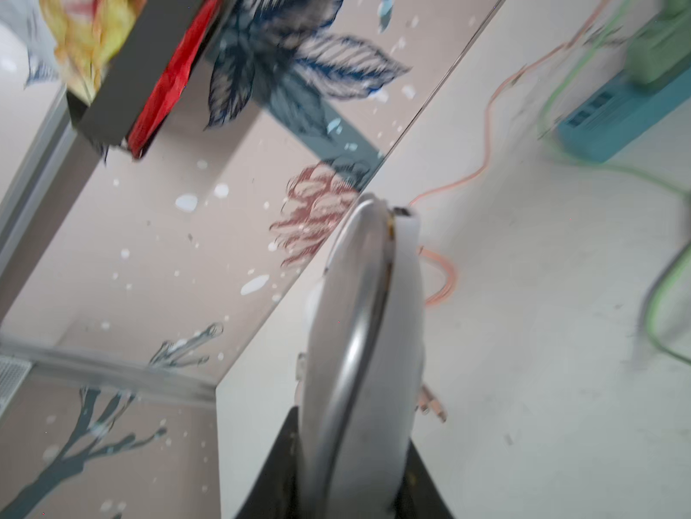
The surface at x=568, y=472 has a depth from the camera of 22.4 centimeters.
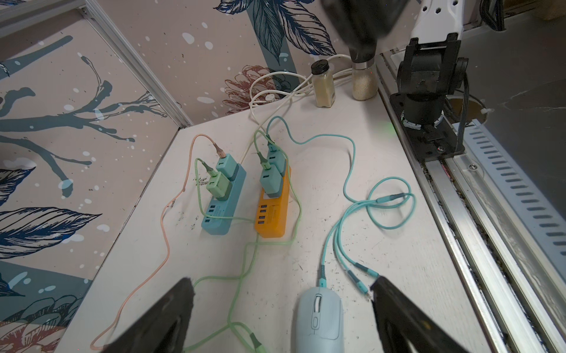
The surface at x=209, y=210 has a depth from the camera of 42.8 centimeters.
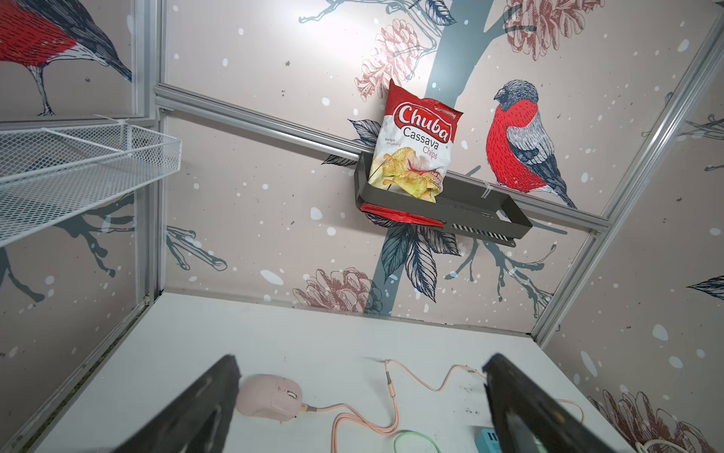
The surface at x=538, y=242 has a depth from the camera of 79.4 centimeters.
